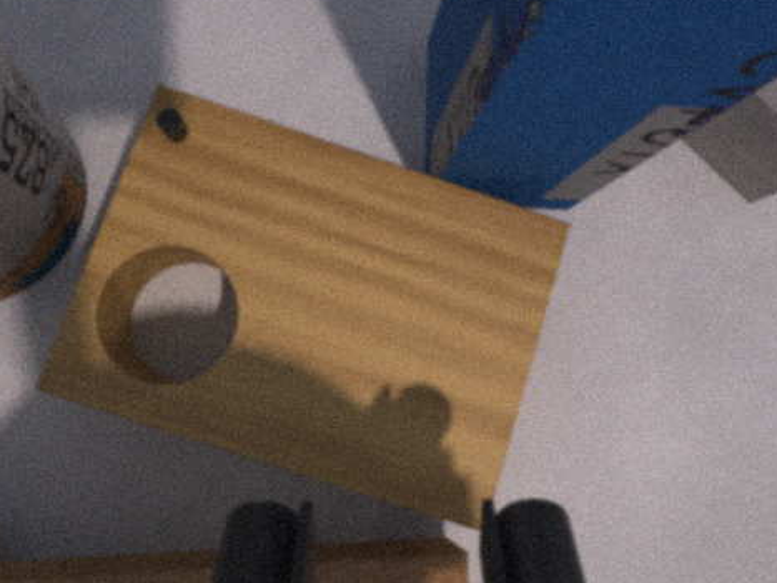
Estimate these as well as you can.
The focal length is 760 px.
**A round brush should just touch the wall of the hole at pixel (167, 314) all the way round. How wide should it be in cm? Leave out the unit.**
3.3

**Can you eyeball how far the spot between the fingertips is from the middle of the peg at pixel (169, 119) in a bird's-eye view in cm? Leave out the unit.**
9.7

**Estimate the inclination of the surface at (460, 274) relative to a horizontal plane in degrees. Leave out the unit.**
0

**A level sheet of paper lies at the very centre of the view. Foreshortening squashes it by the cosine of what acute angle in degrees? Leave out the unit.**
7

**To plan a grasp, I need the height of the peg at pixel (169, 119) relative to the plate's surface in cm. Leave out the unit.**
0.9

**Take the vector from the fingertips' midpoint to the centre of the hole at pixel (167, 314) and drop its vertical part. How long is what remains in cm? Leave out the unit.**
6.3

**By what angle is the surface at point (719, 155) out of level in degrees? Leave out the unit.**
90

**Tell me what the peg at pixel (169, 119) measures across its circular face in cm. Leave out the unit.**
0.6

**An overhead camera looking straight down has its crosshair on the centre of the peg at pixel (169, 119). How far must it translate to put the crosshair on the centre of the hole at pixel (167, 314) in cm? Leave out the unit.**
4.5

